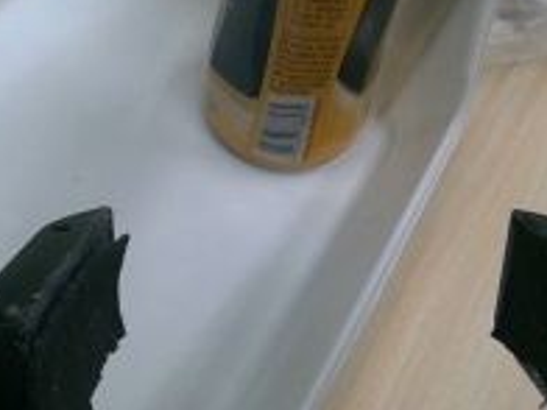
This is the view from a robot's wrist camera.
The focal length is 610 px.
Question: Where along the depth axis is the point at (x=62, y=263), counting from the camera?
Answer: 7.9 cm or so.

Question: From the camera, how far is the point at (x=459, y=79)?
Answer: Its depth is about 20.0 cm.

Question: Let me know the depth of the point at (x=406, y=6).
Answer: 19.8 cm from the camera.

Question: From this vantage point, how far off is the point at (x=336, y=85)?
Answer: The camera is 18.3 cm from the point at (x=336, y=85).

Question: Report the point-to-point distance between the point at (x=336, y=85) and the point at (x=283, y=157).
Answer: I'd say 3.7 cm.

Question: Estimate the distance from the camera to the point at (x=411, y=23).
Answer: It's roughly 20.0 cm from the lens.

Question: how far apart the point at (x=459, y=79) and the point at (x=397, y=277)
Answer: It's about 6.9 cm.

